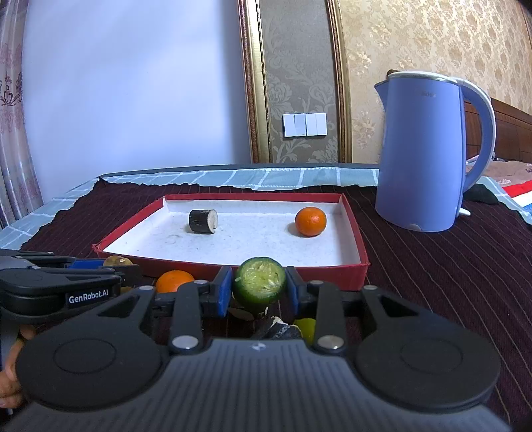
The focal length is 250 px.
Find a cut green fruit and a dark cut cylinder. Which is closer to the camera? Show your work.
Cut green fruit: at (261, 278), depth ≈ 12.7 cm
Dark cut cylinder: at (202, 221), depth ≈ 34.7 cm
Comparison: 12.7 < 34.7
Answer: cut green fruit
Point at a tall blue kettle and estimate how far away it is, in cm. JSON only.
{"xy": [424, 180], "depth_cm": 28.9}
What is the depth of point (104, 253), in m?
0.258
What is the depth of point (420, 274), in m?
0.225
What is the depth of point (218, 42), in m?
0.848
